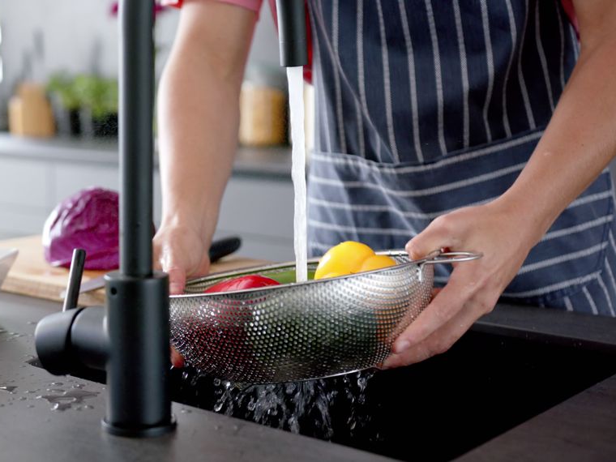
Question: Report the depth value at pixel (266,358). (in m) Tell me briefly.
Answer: It's 1.17 m away.

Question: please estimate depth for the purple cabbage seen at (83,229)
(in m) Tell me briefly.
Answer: Depth: 1.77 m.

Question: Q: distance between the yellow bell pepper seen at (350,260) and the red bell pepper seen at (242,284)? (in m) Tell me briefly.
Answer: I'd say 0.10 m.

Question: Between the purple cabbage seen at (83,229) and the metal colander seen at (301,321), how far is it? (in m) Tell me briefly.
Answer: That's roughly 0.67 m.

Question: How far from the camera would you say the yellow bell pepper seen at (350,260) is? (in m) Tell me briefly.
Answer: That's 1.24 m.

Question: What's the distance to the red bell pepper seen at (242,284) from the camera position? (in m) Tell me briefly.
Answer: 1.24 m or so.

